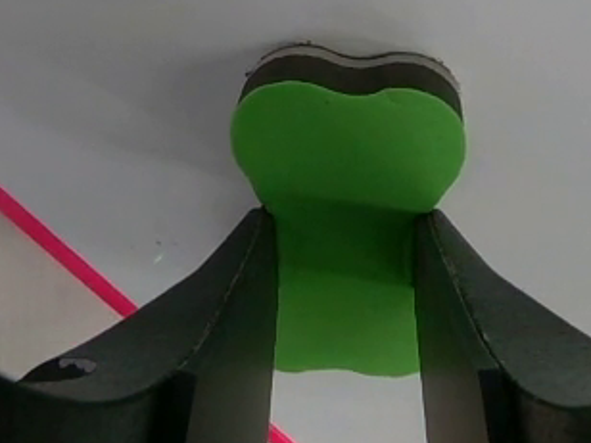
From the camera's point of view, is the green eraser at (350, 156) more than 200 millimetres away? Reply YES or NO.
NO
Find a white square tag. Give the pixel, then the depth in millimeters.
can't see any white square tag
The spot at pixel (375, 367): less than 60 millimetres from camera? Reply YES or NO.
NO
